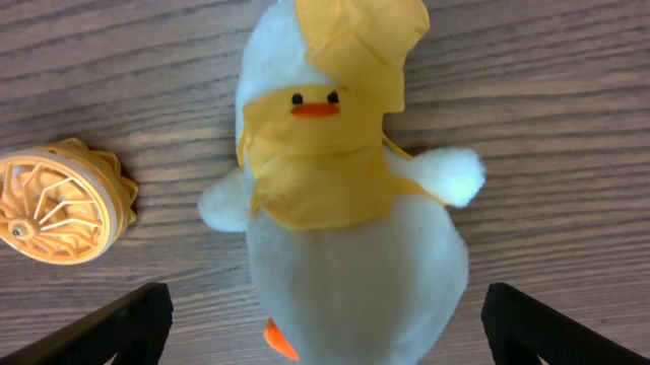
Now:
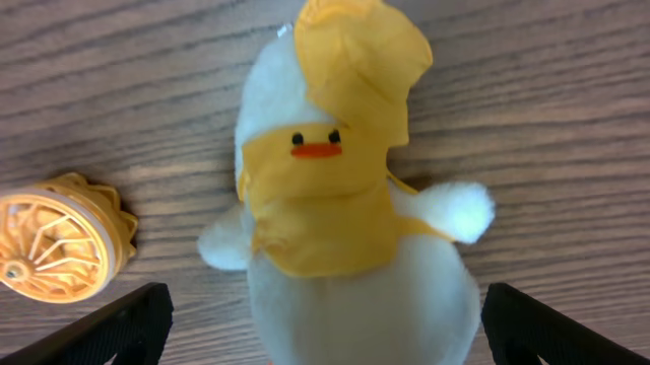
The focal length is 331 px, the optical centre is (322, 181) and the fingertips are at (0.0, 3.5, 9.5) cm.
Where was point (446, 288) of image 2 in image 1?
[437, 246]
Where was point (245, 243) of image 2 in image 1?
[244, 205]
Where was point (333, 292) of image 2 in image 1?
[330, 243]
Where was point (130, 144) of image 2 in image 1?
[130, 110]
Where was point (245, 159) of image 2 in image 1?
[245, 120]
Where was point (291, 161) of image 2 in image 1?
[291, 120]
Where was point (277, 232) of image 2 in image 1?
[276, 189]
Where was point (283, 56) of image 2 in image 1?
[284, 18]
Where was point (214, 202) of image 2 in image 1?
[213, 169]
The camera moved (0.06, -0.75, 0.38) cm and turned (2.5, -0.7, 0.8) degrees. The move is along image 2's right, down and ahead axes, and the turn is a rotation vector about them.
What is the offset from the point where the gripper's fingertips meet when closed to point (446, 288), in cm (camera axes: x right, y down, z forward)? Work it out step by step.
Same point in image 1: (437, 246)
Lens distortion: small
Corrected for the turn = (437, 246) rotated by (-2.5, 0.7, -0.8) degrees = (444, 260)
Shift in y = 260 − 288 = -28 px
Pixels from centre = 260 − 181 = 79 px
Depth = (focal length × move down − pixels from centre × move ahead) / shift = (331 × (-0.75) − 79 × 0.38) / (-28) = (-248.25 − 30.02) / (-28) = -278.27 / (-28) = 9.9 cm
Right of the camera = (x − centre x) × depth / focal length = (446 − 322) × 9.9 / 331 = 3.7 cm
Down from the camera = (y − centre y) × depth / focal length = (288 − 181) × 9.9 / 331 = 3.2 cm
Offset = (right, down, depth) − fingertips = (3.7, 3.2, 9.9) − (0.0, 3.5, 9.5) = (3.7, -0.3, 0.4) cm
Between the fingers? maybe
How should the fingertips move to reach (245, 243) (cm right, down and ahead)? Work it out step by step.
Same point in image 1: (244, 205)
Lens distortion: small
Corrected for the turn = (244, 205) rotated by (-2.5, 0.7, -0.8) degrees = (248, 221)
Shift in y = 221 − 243 = -22 px
Pixels from centre = 221 − 181 = 40 px
Depth = (focal length × move down − pixels from centre × move ahead) / shift = (331 × (-0.75) − 40 × 0.38) / (-22) = (-248.25 − 15.2) / (-22) = -263.45 / (-22) = 12.0 cm
Right of the camera = (x − centre x) × depth / focal length = (245 − 322) × 12.0 / 331 = -2.8 cm
Down from the camera = (y − centre y) × depth / focal length = (243 − 181) × 12.0 / 331 = 2.2 cm
Offset = (right, down, depth) − fingertips = (-2.8, 2.2, 12.0) − (0.0, 3.5, 9.5) = (-2.8, -1.3, 2.5) cm
Between the fingers? no
